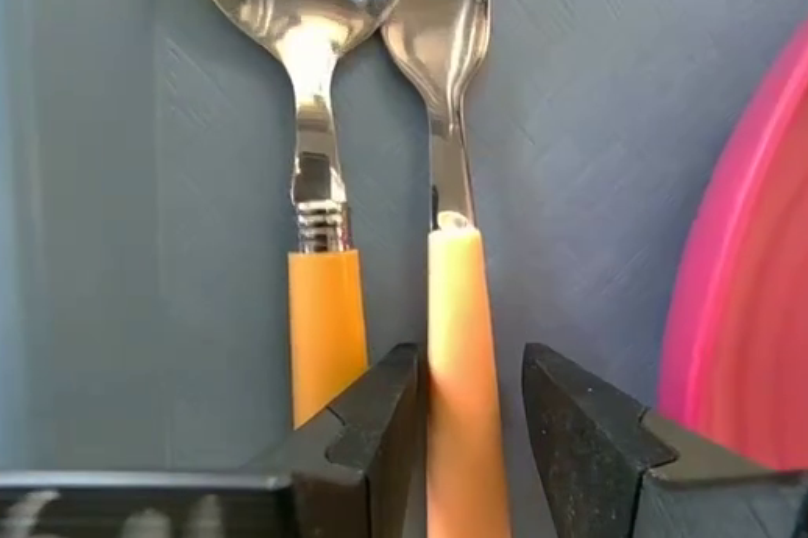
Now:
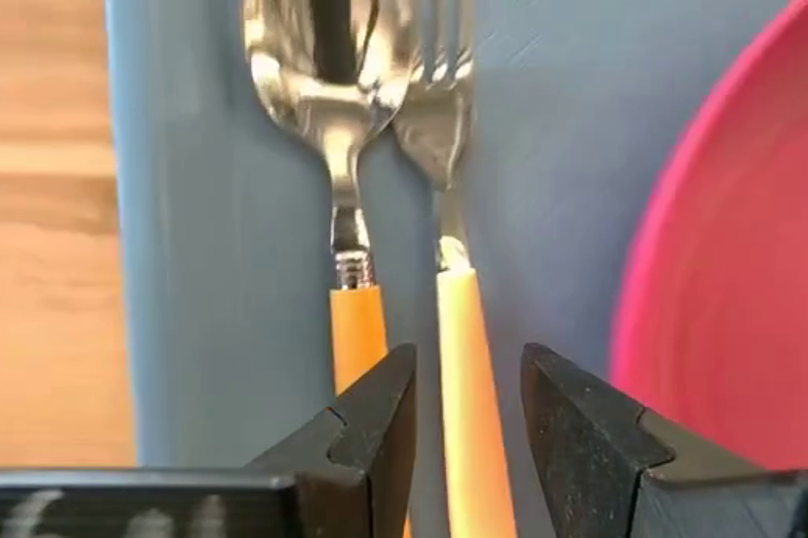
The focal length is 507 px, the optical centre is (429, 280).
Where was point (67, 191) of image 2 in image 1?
out of view
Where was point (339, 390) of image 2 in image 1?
[297, 380]
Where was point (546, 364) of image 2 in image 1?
on the gripper
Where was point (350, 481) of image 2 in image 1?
on the gripper
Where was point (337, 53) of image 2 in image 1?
out of view
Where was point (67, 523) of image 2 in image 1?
on the gripper
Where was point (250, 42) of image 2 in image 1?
out of view
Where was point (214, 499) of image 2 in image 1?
on the gripper
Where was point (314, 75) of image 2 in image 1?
out of view
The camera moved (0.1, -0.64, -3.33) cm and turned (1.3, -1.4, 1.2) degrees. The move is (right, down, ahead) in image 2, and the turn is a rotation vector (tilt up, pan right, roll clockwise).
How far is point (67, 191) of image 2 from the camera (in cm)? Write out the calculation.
In image 1: out of view, so can't triangulate
Depth by eye ≈ 12.3 cm
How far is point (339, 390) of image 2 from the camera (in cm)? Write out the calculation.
In image 1: (297, 380)
Lens distortion: small
Corrected for the turn = (297, 380) rotated by (-1.3, 1.4, -1.2) degrees = (312, 394)
Disparity in x = 312 − 339 = -27 px
Pixels from centre = 312 − 429 = -117 px
Depth = (focal length × move right − pixels from centre × move ahead) / disparity = (507 × 0.1 − (-117) × (-3.33)) / (-27) = (50.7 − 389.61) / (-27) = -338.91 / (-27) = 12.6 cm
